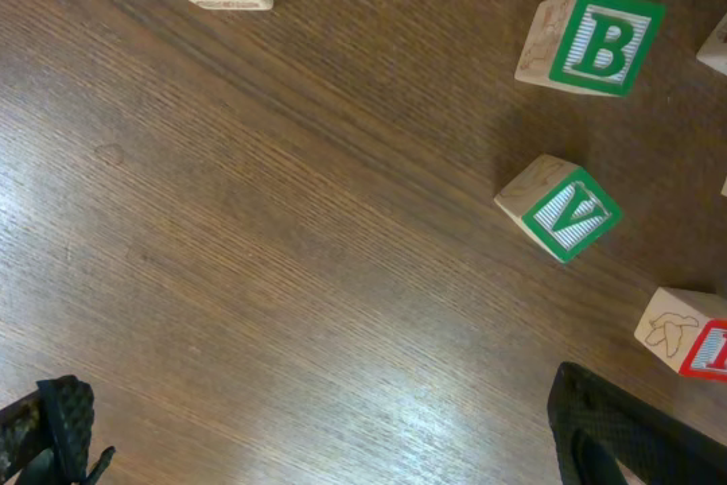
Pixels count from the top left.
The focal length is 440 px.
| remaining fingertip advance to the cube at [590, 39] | 9.6 centimeters. |
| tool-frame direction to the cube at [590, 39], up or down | Up. |
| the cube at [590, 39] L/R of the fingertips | Right. |
